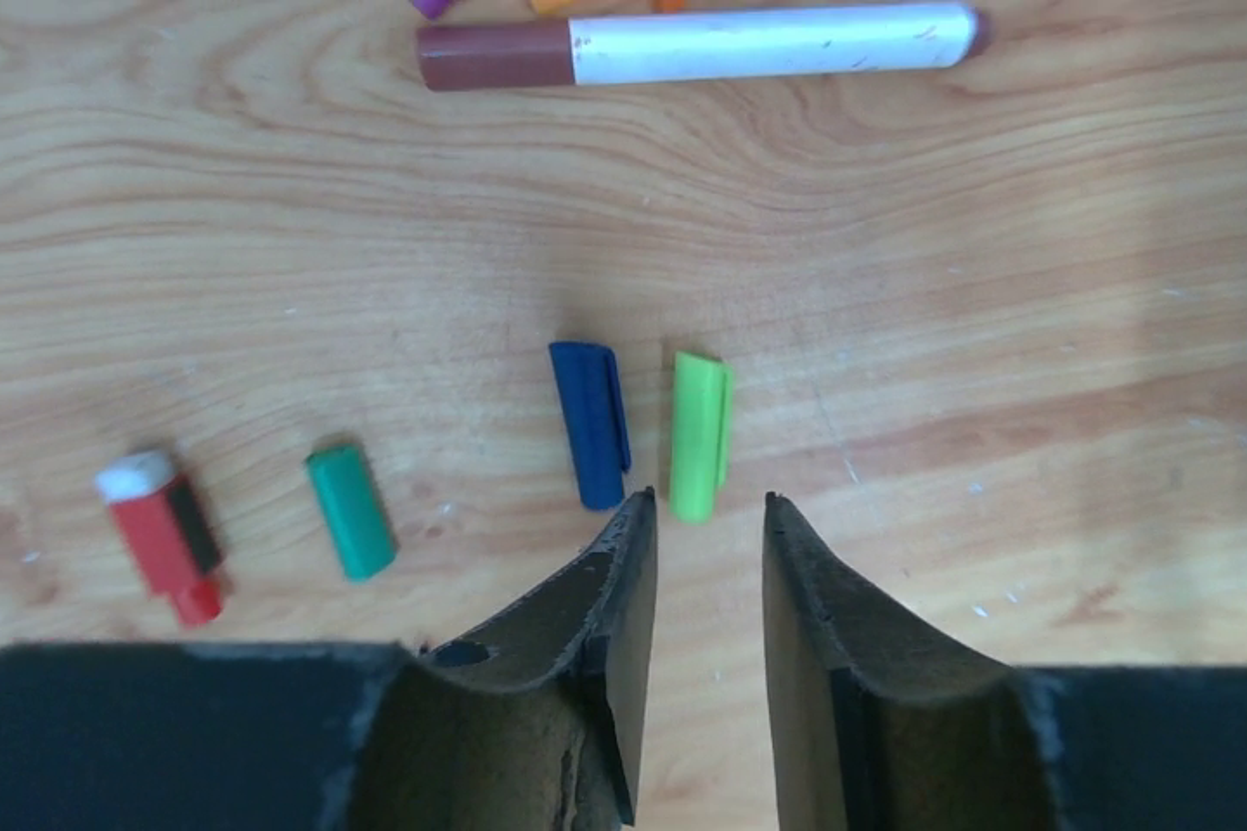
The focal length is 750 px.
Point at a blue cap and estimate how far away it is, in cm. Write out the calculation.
Location: (584, 364)
Edges: (567, 428), (625, 416)
Apparent span = √((625 − 567)² + (428 − 416)²) = 59 px
Actual span ≈ 1.4 cm
Distance = focal length × actual span ÷ apparent span = 750 × 1.4 ÷ 59 = 17.8 cm
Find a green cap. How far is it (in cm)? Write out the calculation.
Location: (702, 376)
Edges: (697, 522), (704, 359)
Apparent span = √((704 − 697)² + (522 − 359)²) = 163 px
Actual span ≈ 4.1 cm
Distance = focal length × actual span ÷ apparent span = 750 × 4.1 ÷ 163 = 18.9 cm
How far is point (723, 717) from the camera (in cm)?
21.6
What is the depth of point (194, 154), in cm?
15.3
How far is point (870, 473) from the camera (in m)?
0.20
